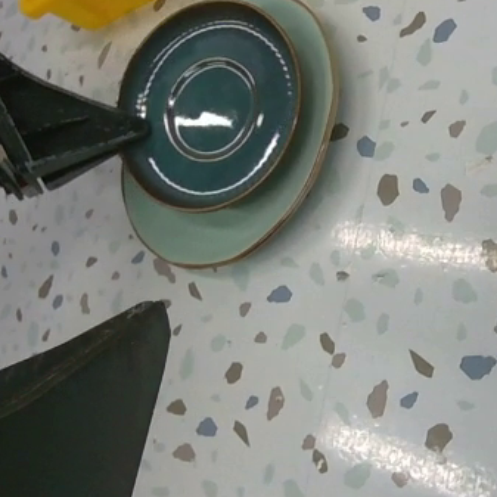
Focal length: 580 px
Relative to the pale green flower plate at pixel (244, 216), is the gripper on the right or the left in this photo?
right

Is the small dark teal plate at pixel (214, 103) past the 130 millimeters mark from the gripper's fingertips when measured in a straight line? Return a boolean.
true

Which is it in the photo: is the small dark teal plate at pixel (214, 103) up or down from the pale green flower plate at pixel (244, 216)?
up

